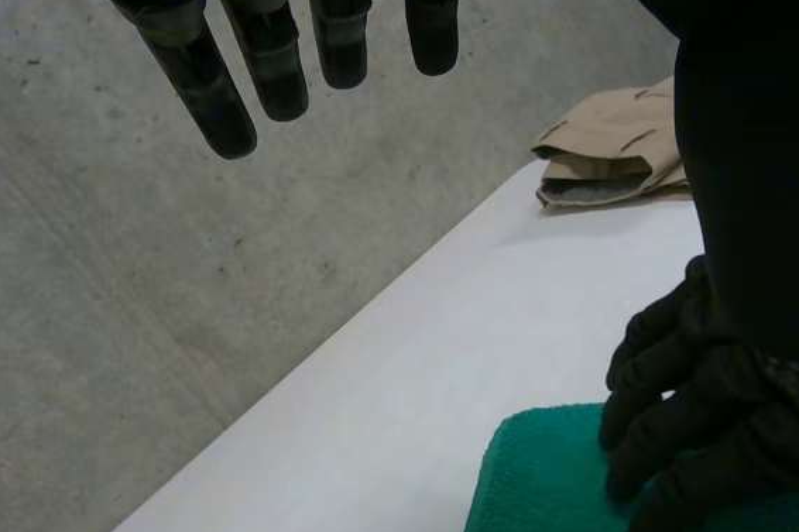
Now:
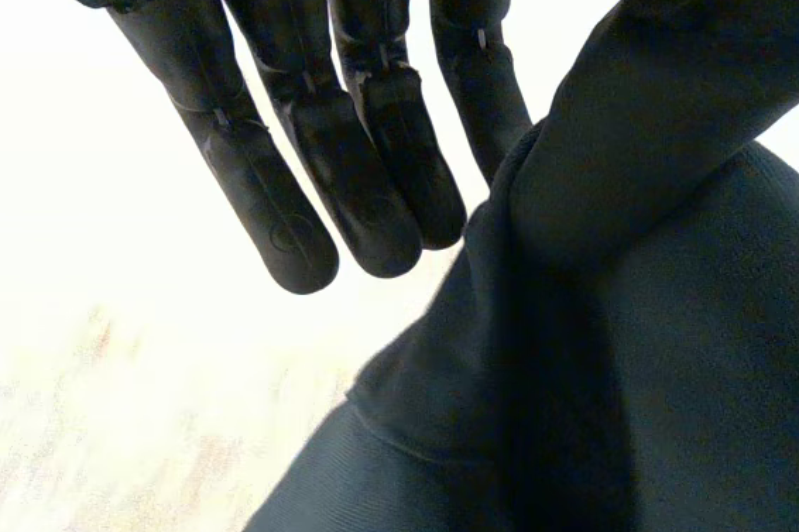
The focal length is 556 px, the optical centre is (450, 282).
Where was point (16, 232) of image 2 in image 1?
out of view
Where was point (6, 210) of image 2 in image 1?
out of view
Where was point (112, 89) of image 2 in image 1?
out of view
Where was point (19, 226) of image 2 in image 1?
out of view
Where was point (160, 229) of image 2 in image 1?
out of view
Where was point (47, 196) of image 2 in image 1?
out of view
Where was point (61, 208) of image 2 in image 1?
out of view
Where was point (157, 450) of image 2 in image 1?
out of view
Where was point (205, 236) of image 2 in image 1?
out of view
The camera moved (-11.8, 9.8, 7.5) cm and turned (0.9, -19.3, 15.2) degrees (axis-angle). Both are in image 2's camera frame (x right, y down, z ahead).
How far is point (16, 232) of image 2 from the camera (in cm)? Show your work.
Same point in image 1: out of view, so can't triangulate
Depth ~ 48.0 cm
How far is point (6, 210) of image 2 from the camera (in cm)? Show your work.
Same point in image 1: out of view, so can't triangulate
Depth ~ 48.1 cm
